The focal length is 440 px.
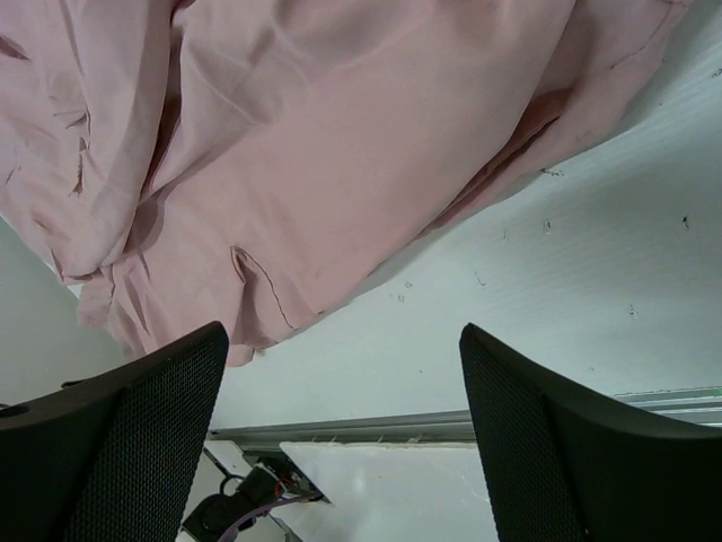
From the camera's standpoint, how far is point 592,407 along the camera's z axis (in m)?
0.078

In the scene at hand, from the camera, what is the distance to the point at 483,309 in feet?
0.836

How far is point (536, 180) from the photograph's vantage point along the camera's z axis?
0.192 metres

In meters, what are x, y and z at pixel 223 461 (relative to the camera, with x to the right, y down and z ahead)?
(-0.282, 0.375, 0.900)

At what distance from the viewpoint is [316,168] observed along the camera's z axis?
9.41 inches

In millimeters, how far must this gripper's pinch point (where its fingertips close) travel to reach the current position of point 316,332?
236

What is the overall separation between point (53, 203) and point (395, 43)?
53.2cm

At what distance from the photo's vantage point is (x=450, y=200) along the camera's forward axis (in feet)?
0.581

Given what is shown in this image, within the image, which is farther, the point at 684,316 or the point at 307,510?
the point at 307,510

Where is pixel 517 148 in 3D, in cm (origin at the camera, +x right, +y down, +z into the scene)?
(6.0, -5.0, 17.0)

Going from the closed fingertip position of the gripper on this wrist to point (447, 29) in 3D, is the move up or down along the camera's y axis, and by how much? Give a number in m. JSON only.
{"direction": "up", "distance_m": 0.091}

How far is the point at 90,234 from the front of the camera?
16.14 inches

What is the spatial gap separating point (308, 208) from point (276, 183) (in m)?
0.030

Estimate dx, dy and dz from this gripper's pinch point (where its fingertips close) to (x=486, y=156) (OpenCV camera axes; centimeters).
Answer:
(5.0, -5.9, 0.5)

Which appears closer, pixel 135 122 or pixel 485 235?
pixel 485 235

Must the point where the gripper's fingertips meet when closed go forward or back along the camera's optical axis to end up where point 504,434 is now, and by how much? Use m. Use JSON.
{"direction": "back", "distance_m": 0.047}

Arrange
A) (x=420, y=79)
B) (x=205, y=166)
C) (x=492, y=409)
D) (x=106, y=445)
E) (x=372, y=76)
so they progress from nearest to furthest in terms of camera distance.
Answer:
(x=106, y=445), (x=492, y=409), (x=420, y=79), (x=372, y=76), (x=205, y=166)

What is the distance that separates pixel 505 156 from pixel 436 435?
0.268 meters

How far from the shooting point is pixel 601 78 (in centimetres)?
13.8

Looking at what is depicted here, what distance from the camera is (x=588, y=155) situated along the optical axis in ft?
0.570

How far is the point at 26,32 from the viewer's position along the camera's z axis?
0.324m

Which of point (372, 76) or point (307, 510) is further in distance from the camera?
point (307, 510)

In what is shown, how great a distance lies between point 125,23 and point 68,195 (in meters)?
0.336

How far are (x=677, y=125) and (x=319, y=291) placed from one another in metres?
0.198

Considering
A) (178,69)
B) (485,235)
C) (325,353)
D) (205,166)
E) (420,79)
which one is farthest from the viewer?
(325,353)

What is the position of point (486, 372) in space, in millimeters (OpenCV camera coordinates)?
(33, 25, 117)

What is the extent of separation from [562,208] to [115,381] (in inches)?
7.08
